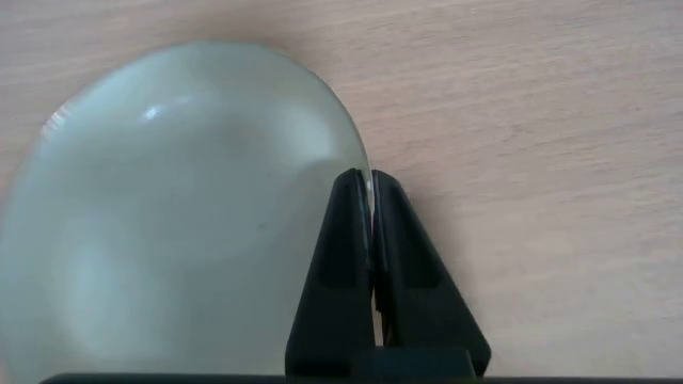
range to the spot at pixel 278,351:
13.4 cm
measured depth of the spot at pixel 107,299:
14.2 cm
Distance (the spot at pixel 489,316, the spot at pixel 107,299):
15.4 cm
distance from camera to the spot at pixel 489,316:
13.0 cm
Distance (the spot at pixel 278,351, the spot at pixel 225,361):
2.1 cm
